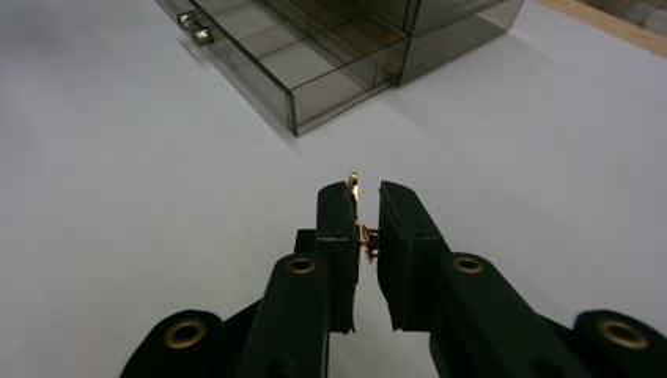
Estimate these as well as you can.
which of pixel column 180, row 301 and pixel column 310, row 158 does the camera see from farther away pixel column 310, row 158
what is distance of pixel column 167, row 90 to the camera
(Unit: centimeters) 21.4 centimetres
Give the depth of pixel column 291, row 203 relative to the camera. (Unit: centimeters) 16.7 centimetres
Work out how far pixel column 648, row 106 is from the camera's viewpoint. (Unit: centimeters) 22.7 centimetres
